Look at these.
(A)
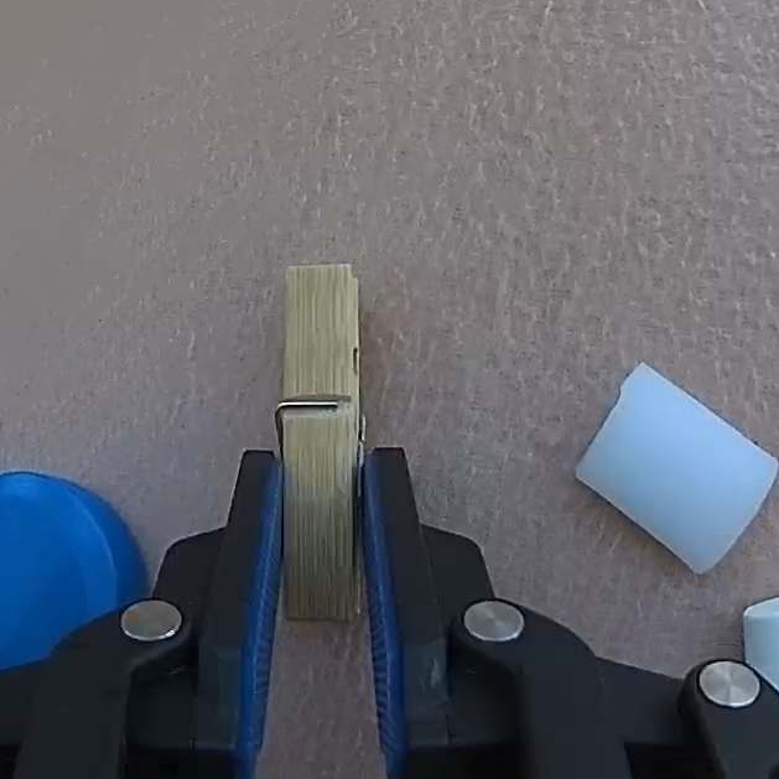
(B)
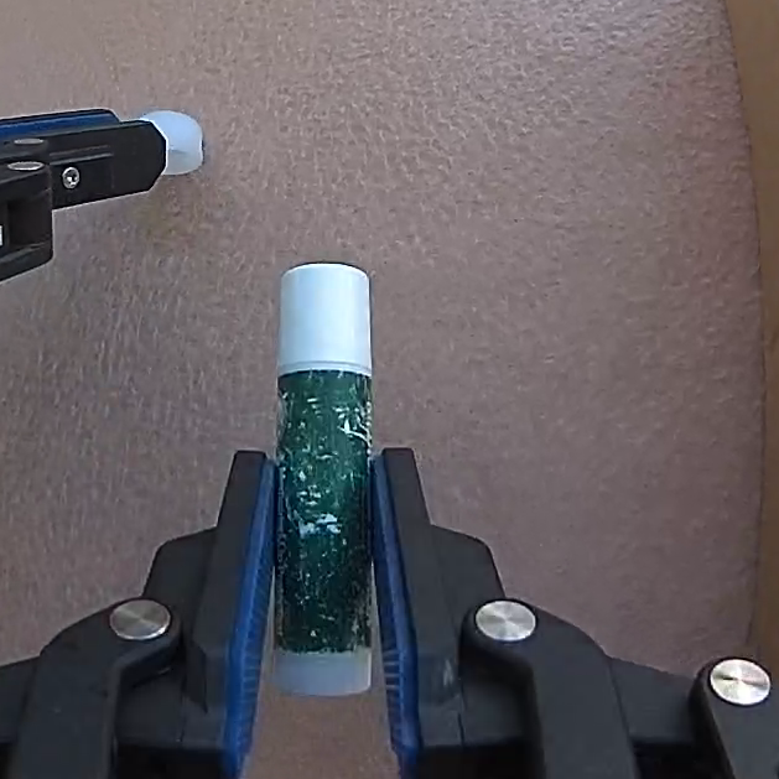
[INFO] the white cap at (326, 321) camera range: 125 millimeters.
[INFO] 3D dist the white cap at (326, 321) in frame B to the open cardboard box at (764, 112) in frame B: 120 millimeters.
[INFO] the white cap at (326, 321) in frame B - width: 15 millimeters.
